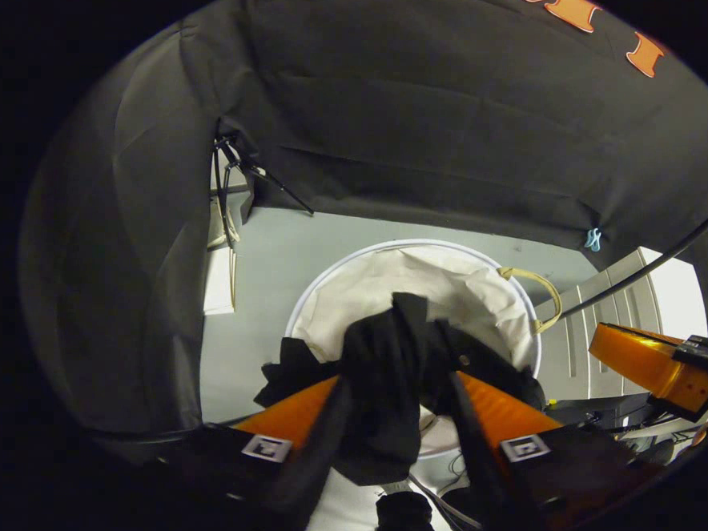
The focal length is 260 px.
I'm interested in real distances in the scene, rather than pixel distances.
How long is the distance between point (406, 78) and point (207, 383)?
3.863 ft

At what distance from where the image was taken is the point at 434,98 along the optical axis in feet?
1.670

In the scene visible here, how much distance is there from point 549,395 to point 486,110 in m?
1.057

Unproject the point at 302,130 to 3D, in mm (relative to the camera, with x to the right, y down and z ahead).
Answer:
(-178, -469, 681)

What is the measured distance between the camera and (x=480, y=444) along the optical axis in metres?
0.070

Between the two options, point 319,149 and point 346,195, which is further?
point 346,195

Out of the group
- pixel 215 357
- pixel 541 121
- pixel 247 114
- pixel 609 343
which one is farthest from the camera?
pixel 215 357

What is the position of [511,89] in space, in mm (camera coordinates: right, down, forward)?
(373, -527, 411)

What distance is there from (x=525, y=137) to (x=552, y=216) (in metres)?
0.531

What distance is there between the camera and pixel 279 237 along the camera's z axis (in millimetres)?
1028

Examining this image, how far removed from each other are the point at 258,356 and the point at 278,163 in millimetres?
746

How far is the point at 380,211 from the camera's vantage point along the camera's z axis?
3.388ft

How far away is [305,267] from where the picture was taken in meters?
0.959

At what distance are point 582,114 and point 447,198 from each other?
63.5 cm

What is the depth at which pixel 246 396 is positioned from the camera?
678mm

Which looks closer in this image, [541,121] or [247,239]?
[541,121]

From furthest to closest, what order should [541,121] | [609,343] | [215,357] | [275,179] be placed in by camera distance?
[275,179] > [215,357] > [541,121] > [609,343]

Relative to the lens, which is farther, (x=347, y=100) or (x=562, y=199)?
(x=562, y=199)

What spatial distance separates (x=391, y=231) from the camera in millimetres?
1091

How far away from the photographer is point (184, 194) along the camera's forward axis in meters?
0.650

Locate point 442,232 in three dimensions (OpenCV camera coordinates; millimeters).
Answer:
(402, -173, 1114)

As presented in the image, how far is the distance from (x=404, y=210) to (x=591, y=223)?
0.956 meters

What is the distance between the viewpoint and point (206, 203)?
0.780 metres
